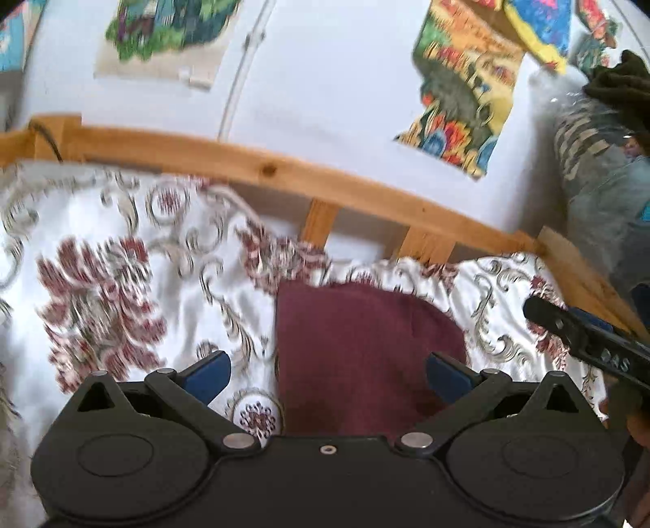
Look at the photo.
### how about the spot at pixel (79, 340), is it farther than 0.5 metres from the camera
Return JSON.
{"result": false}

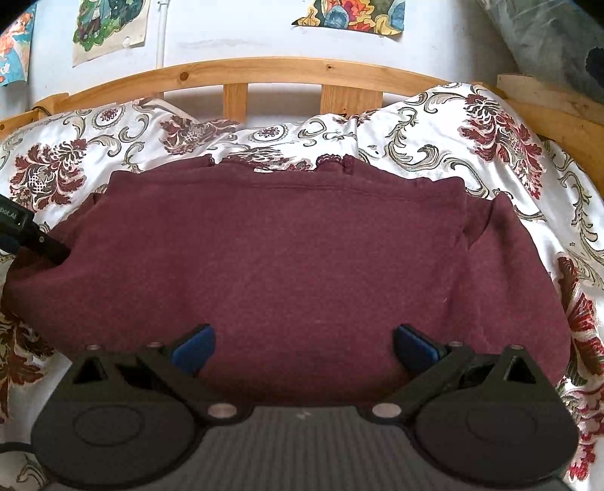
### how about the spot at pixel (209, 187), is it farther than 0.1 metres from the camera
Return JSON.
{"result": true}

